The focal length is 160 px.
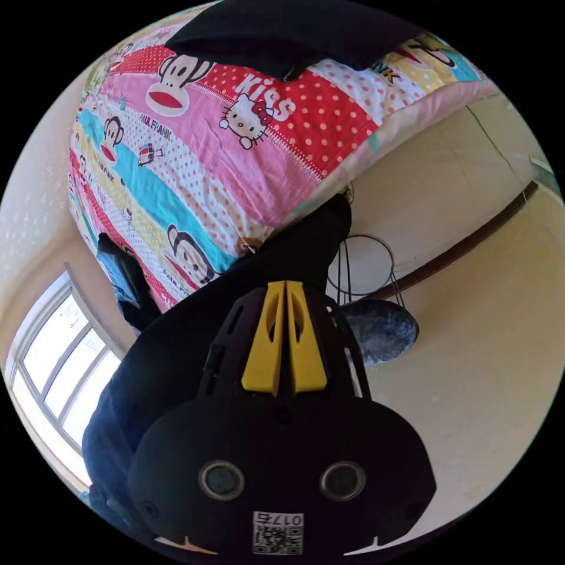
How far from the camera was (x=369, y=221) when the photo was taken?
2.199 ft

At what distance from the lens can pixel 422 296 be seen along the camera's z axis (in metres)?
0.660

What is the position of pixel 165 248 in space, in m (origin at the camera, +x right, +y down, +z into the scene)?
(-0.321, -0.111, 0.375)

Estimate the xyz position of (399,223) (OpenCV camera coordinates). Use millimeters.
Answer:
(552, -307, 620)

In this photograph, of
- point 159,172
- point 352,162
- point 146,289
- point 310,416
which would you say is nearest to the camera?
point 310,416

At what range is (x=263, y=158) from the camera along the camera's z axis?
17.7 centimetres

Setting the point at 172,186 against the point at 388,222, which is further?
the point at 388,222

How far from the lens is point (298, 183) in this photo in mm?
201

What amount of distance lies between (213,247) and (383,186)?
0.719 m

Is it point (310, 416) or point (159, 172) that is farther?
point (159, 172)

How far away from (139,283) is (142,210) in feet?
1.208

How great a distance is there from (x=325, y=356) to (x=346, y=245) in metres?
0.814

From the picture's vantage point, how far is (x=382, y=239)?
701 millimetres

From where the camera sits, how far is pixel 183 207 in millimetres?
283

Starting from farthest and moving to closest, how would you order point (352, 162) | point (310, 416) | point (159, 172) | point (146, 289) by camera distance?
1. point (146, 289)
2. point (159, 172)
3. point (352, 162)
4. point (310, 416)

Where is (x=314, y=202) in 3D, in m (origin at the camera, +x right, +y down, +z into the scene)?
(0.053, -0.142, 0.245)

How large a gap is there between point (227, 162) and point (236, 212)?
0.081 m

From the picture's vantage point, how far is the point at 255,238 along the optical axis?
269 millimetres

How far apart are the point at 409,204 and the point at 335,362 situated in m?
0.841

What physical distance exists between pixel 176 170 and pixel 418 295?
106.5cm

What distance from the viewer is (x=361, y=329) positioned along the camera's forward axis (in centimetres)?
50.4

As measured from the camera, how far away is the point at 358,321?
48.0cm
